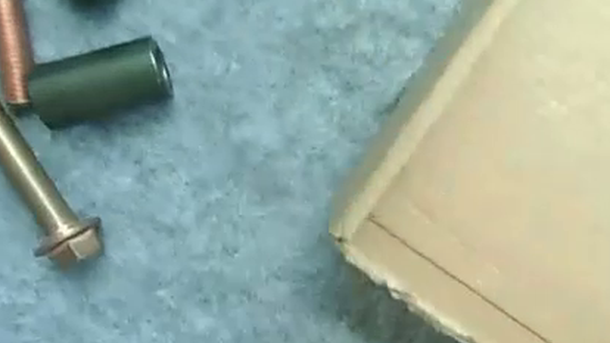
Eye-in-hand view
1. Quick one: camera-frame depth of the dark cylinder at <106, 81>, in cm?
17.7 cm
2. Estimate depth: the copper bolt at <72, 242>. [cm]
18.7 cm
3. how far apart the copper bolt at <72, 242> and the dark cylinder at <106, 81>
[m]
0.045 m
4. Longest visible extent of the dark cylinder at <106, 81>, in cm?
3.6 cm
